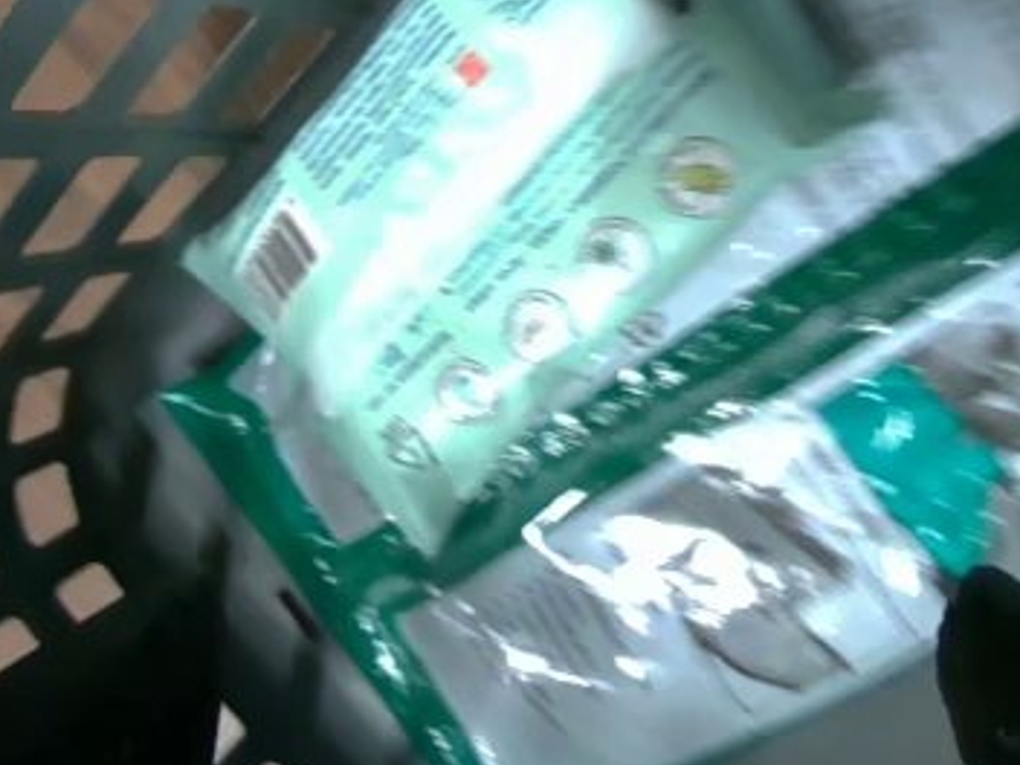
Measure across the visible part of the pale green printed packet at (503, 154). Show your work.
Physical size ≈ 7.1 cm
Endpoints: (383, 34), (651, 302)
Apparent size = √((651 - 383)² + (302 - 34)²) = 379 px
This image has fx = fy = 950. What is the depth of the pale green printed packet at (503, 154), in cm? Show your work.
Depth = focal length · physical size / apparent size = 950 · 7.1 / 379 = 17.8 cm
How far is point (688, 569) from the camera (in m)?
0.20
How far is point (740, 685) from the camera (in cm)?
20.0
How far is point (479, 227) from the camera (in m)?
0.17
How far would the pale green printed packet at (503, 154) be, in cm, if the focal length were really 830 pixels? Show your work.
Depth = focal length · physical size / apparent size = 830 · 7.1 / 379 = 15.5 cm
